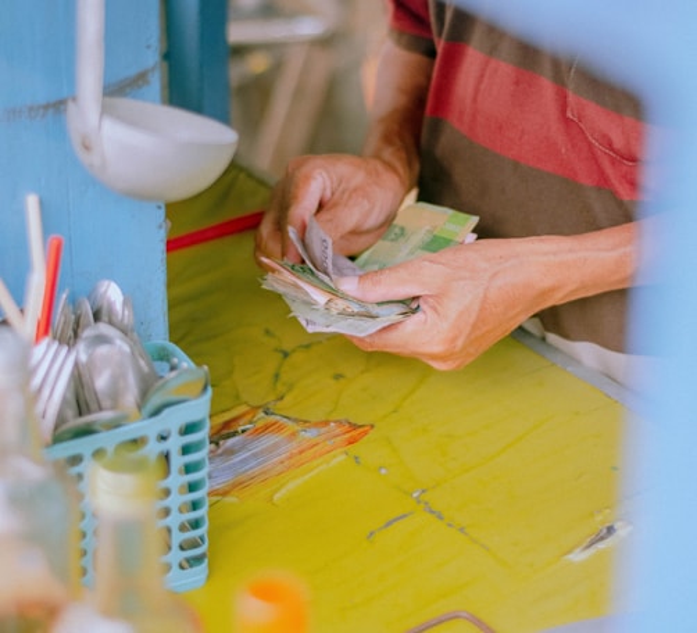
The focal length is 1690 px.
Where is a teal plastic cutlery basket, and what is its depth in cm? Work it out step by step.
Position in the image: (177, 483)
Opposite edges: (146, 344), (171, 589)
Size in the image = sqrt((171 - 146)^2 + (589 - 344)^2) = 246 px
True size: about 15.8 cm
Depth = focal length * true size / size in the image = 1690 * 15.8 / 246 = 108.5 cm
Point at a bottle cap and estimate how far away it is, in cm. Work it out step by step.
Position in the image: (125, 482)
Opposite edges: (90, 494), (163, 468)
Size in the image = sqrt((163 - 90)^2 + (494 - 468)^2) = 77 px
True size: about 3.4 cm
Depth = focal length * true size / size in the image = 1690 * 3.4 / 77 = 74.6 cm
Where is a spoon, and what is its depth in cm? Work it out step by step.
Position in the image: (113, 371)
Opposite edges: (89, 326), (136, 418)
Size in the image = sqrt((136 - 89)^2 + (418 - 326)^2) = 103 px
True size: about 6.4 cm
Depth = focal length * true size / size in the image = 1690 * 6.4 / 103 = 105.0 cm
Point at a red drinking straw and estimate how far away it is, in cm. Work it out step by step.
Position in the image: (49, 286)
Opposite edges: (38, 342), (57, 235)
Size in the image = sqrt((57 - 38)^2 + (342 - 235)^2) = 109 px
True size: about 6.7 cm
Depth = focal length * true size / size in the image = 1690 * 6.7 / 109 = 103.9 cm
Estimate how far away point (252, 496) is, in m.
1.240
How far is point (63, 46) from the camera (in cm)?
110.4
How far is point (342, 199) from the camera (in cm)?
158.7
